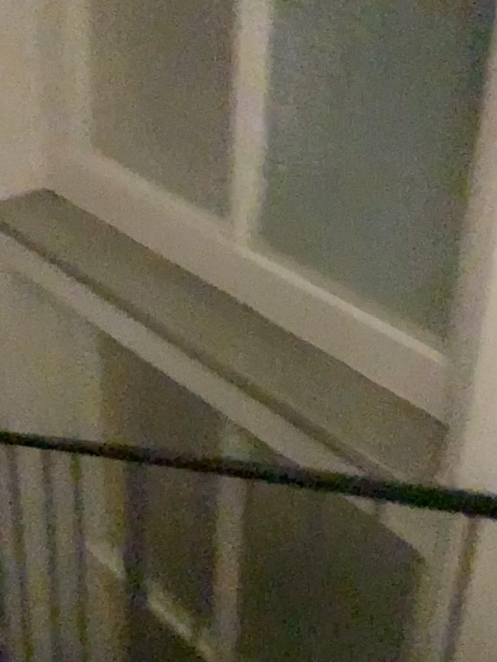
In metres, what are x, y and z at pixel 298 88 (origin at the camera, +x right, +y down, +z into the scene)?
(0.10, -0.48, 2.32)

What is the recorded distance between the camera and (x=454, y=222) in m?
2.08

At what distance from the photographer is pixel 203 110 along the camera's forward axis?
8.63 ft

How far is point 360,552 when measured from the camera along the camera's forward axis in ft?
7.42

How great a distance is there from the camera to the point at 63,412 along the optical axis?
11.2 ft

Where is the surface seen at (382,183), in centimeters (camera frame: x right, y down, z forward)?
(25, -28, 222)

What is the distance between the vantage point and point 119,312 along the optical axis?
2.67 m

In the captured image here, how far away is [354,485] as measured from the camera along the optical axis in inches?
83.1

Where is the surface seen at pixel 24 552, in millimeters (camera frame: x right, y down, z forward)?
(-709, 701, 3774)

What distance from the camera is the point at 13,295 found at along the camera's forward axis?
3467 millimetres

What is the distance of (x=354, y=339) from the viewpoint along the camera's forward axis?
94.3 inches

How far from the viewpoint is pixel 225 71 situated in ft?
8.17
